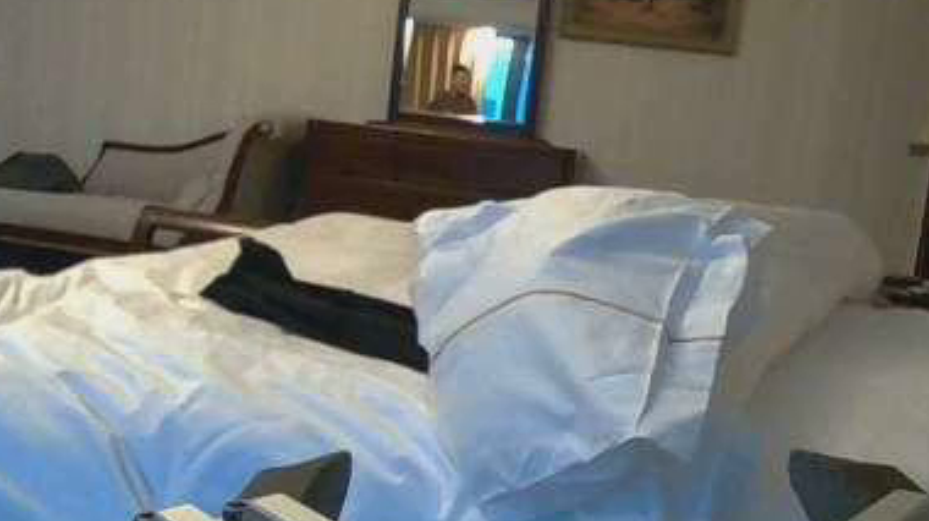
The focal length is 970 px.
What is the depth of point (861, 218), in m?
4.288
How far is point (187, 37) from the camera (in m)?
4.600
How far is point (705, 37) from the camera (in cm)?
431.3
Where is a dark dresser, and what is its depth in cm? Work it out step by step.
Location: (382, 169)
Edges: (306, 166), (572, 179)
Apparent size = sqrt((572 - 306)^2 + (179 - 166)^2) = 266 px
Physical size: about 112.4 cm
Distance = focal length * physical size / apparent size = 970 * 112.4 / 266 = 409.9 cm
